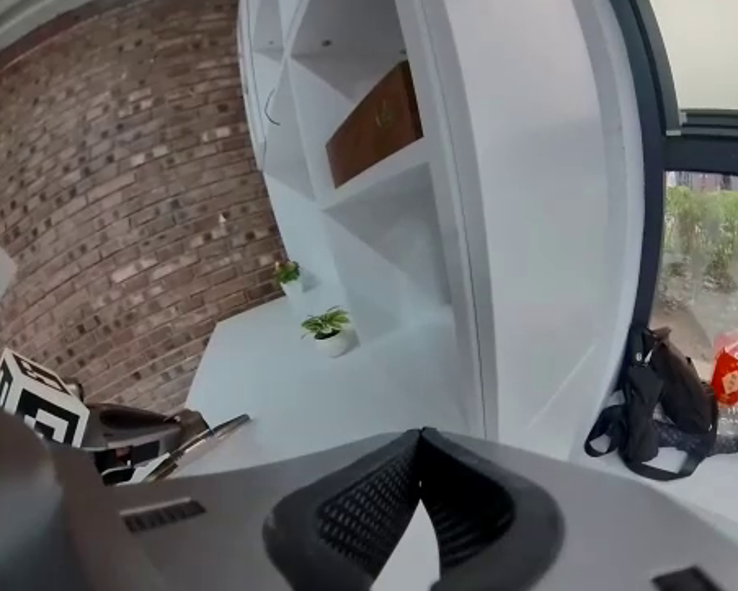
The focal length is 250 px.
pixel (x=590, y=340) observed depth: 23.6 cm.
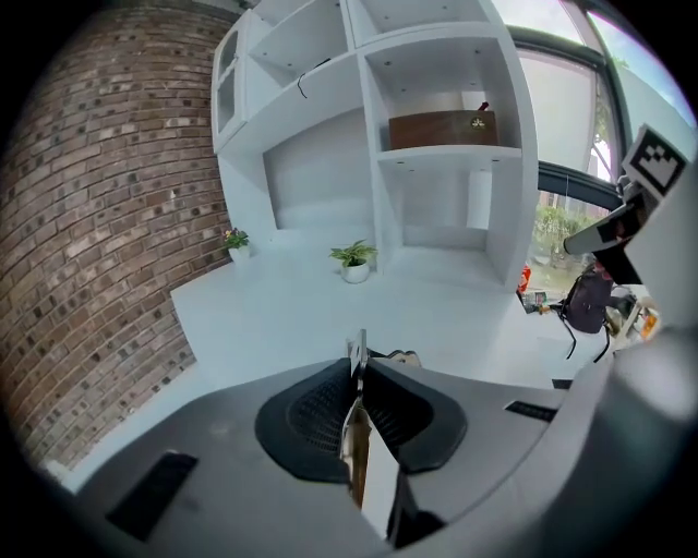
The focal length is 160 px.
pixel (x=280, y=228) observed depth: 89.8 cm.
